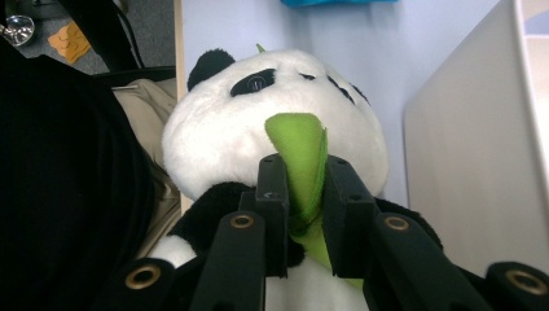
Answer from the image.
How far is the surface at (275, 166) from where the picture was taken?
3.7 in

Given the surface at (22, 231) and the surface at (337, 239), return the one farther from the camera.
The surface at (22, 231)

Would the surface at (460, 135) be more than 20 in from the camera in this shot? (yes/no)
No

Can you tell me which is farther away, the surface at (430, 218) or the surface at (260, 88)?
The surface at (430, 218)

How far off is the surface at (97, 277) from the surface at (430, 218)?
13.9 in

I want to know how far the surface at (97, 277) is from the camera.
12.7 in

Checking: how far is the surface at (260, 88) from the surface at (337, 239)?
3.7 in

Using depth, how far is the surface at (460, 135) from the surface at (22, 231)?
14.1 in

